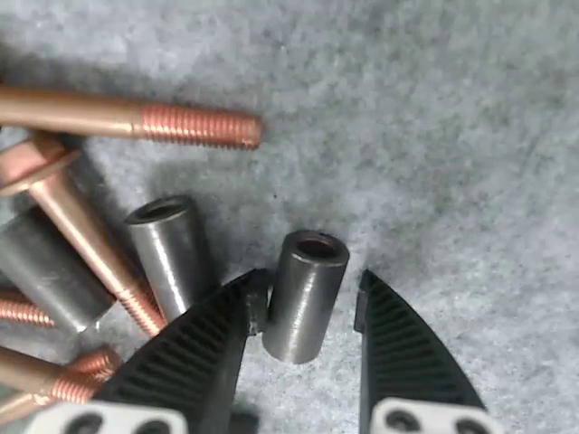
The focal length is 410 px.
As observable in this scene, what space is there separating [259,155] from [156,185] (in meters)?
0.03

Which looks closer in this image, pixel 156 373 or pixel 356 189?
pixel 156 373

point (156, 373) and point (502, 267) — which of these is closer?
point (156, 373)

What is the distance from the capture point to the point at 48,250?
0.348 ft

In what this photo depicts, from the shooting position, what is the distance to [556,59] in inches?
3.79

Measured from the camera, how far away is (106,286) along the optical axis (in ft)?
0.37

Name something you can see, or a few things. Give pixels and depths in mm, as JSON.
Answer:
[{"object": "bolt", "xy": [82, 226], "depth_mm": 106}, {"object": "upright-looking dark sleeve", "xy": [308, 277], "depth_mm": 102}]

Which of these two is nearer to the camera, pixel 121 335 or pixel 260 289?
pixel 260 289

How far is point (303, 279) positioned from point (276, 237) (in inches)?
0.76

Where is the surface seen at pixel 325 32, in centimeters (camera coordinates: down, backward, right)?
(-4.3, -9.5, 0.6)

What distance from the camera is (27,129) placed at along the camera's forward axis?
10.7cm

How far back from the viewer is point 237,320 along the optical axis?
10.4 cm

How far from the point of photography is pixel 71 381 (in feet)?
0.40

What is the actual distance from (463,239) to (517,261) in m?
0.02

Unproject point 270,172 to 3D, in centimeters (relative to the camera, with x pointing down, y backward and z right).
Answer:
(-1.2, -10.9, -0.7)

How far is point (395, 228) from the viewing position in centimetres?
11.5

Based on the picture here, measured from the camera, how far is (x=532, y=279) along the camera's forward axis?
121 mm

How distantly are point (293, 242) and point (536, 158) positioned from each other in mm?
67
